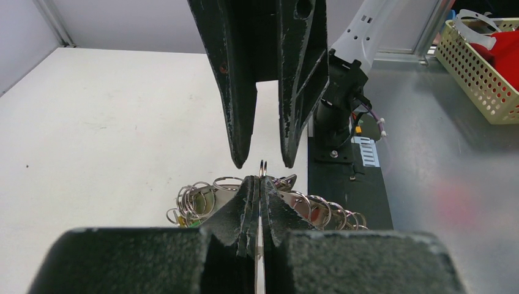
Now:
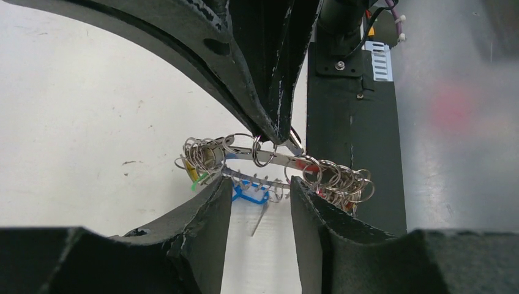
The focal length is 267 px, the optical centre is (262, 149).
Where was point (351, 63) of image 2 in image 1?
[343, 152]
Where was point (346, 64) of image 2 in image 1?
[338, 152]
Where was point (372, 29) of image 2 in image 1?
[359, 127]
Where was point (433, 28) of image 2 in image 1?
[408, 128]
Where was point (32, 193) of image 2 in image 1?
hidden
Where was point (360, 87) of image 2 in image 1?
[352, 171]
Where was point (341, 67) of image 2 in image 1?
[335, 155]
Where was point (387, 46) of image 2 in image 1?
[372, 140]
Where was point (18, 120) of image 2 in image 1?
[68, 190]
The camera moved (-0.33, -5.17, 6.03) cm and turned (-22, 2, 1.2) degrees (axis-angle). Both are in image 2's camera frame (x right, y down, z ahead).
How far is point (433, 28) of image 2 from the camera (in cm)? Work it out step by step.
In image 1: (408, 128)
Lens distortion: small
Without the rotation = (408, 128) rotated by (22, -2, -1.2) degrees = (410, 14)
Shift in x = 410 - 433 = -23 px
Pixels from centre = 410 - 262 = 148 px
Depth = (focal length · move right - pixels from centre · move ahead) / shift = (267 · (-0.33) - 148 · 6.03) / (-23) = (-88.11 - 892.44) / (-23) = -980.55 / (-23) = 42.6 cm
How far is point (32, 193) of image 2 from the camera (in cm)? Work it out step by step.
In image 1: hidden, so can't triangulate
Depth by eye ≈ 33.4 cm
